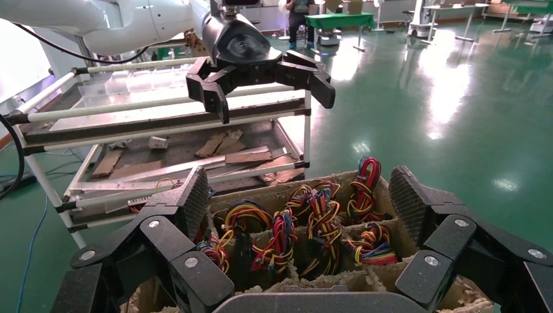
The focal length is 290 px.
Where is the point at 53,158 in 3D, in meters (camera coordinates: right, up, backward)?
(-1.580, 0.009, -1.981)

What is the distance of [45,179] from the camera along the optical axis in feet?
3.525

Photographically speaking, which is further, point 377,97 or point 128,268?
point 377,97

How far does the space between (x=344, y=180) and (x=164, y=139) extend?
1300 millimetres

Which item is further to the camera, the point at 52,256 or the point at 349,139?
the point at 349,139

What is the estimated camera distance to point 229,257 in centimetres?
39.5

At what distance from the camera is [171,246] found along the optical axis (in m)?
0.089

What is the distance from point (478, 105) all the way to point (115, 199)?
3.105 meters

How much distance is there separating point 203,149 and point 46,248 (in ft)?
2.898

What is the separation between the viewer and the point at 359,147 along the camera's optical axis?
2.179 meters

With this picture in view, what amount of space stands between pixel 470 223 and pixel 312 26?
16.183ft

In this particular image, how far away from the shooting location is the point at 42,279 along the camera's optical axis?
1.223 meters

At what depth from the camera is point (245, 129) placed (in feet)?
5.486

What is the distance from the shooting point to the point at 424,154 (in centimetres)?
207.5

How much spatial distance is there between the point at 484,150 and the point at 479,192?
0.559m

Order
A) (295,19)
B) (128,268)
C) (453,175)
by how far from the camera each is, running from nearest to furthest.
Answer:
1. (128,268)
2. (453,175)
3. (295,19)

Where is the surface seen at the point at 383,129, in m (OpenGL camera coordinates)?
(0.891, 0.254, -2.403)

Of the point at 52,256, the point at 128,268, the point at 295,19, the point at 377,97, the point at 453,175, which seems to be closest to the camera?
the point at 128,268

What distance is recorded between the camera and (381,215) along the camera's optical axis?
452 mm

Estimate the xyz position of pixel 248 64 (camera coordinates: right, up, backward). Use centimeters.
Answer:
(-3.4, 11.0, -32.7)

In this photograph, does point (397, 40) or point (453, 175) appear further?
point (397, 40)

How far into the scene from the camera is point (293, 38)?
4860 mm

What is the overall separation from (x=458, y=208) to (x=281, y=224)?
10.18 inches
